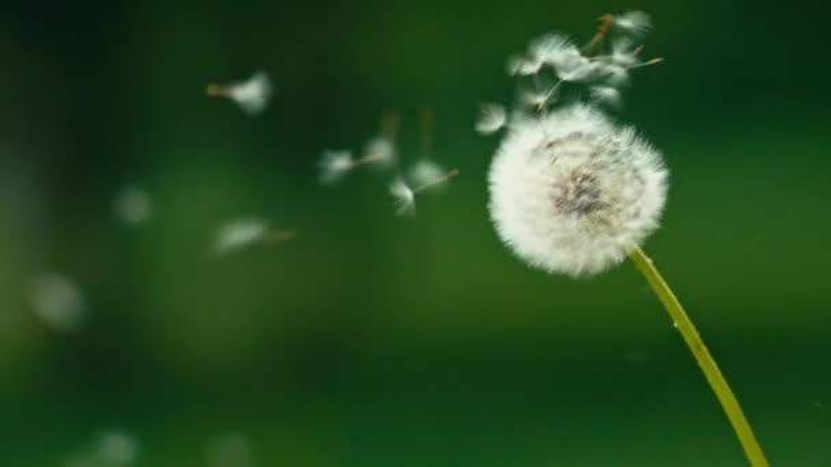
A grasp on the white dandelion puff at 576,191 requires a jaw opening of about 42 millimetres.
